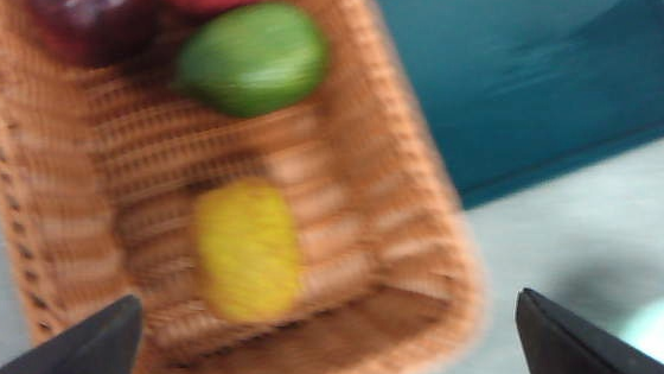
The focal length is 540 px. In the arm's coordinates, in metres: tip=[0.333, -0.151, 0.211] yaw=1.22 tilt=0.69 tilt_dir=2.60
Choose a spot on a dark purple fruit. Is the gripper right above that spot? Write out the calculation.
Dark purple fruit: at (93, 0)
Going straight down, the gripper lands at: (284, 335)
Gap right in the image ≈ -0.098 m
Gap up in the image ≈ 0.152 m
Image right, in the arm's axes = (cos(yaw), sin(yaw)) = (cos(1.22), sin(1.22)) = (0.344, 0.939)
Image up, in the arm's axes = (-sin(yaw), cos(yaw)) = (-0.939, 0.344)
Move = gap right · image right + gap up · image up = -0.098 · (0.344, 0.939) + 0.152 · (-0.939, 0.344) = (-0.176, -0.040) m
Goal = tip + move = (0.333, -0.151) + (-0.176, -0.040) = (0.157, -0.191) m
Length of the move = √((-0.176)² + (-0.040)²) = 0.180 m
Lined up (within 0.02 m)? 0.180 ≥ 0.02, so no
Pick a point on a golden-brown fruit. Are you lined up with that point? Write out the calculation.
Golden-brown fruit: at (248, 248)
Going straight down, the gripper lands at: (284, 335)
Gap right in the image ≈ -0.021 m
Gap up in the image ≈ 0.036 m
Image right, in the arm's axes = (cos(yaw), sin(yaw)) = (cos(1.22), sin(1.22)) = (0.344, 0.939)
Image up, in the arm's axes = (-sin(yaw), cos(yaw)) = (-0.939, 0.344)
Move = gap right · image right + gap up · image up = -0.021 · (0.344, 0.939) + 0.036 · (-0.939, 0.344) = (-0.041, -0.007) m
Goal = tip + move = (0.333, -0.151) + (-0.041, -0.007) = (0.292, -0.158) m
Length of the move = √((-0.041)² + (-0.007)²) = 0.042 m
Lined up (within 0.02 m)? 0.042 ≥ 0.02, so no
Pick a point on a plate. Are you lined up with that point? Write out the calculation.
Plate: at (535, 58)
Going straight down, the gripper lands at: (284, 335)
Gap right in the image ≈ 0.168 m
Gap up in the image ≈ 0.182 m
Image right, in the arm's axes = (cos(yaw), sin(yaw)) = (cos(1.22), sin(1.22)) = (0.344, 0.939)
Image up, in the arm's axes = (-sin(yaw), cos(yaw)) = (-0.939, 0.344)
Move = gap right · image right + gap up · image up = 0.168 · (0.344, 0.939) + 0.182 · (-0.939, 0.344) = (-0.113, 0.220) m
Goal = tip + move = (0.333, -0.151) + (-0.113, 0.220) = (0.220, 0.069) m
Length of the move = √((-0.113)² + 0.220²) = 0.247 m
Lined up (within 0.02 m)? 0.247 ≥ 0.02, so no
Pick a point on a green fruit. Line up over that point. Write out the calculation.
Green fruit: at (253, 58)
Going straight down, the gripper lands at: (284, 335)
Gap right in the image ≈ -0.022 m
Gap up in the image ≈ 0.132 m
Image right, in the arm's axes = (cos(yaw), sin(yaw)) = (cos(1.22), sin(1.22)) = (0.344, 0.939)
Image up, in the arm's axes = (-sin(yaw), cos(yaw)) = (-0.939, 0.344)
Move = gap right · image right + gap up · image up = -0.022 · (0.344, 0.939) + 0.132 · (-0.939, 0.344) = (-0.132, 0.025) m
Goal = tip + move = (0.333, -0.151) + (-0.132, 0.025) = (0.201, -0.126) m
Length of the move = √((-0.132)² + 0.025²) = 0.134 m
Lined up to begin with (within 0.02 m)? 0.134 ≥ 0.02, so no
